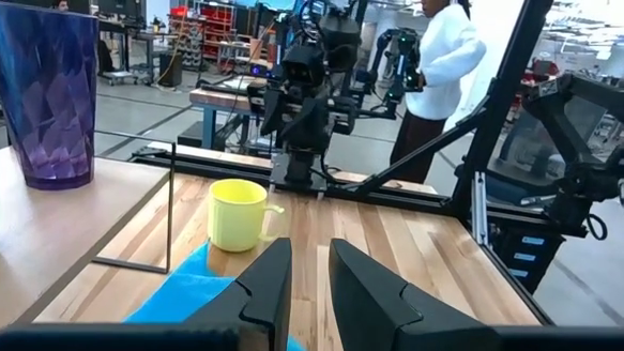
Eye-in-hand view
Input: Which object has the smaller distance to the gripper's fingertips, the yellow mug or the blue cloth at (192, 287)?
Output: The blue cloth.
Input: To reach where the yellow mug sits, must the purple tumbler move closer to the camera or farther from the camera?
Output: Farther.
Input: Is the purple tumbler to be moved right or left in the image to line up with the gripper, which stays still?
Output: Right.
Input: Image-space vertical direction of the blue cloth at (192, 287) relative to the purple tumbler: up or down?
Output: Down.
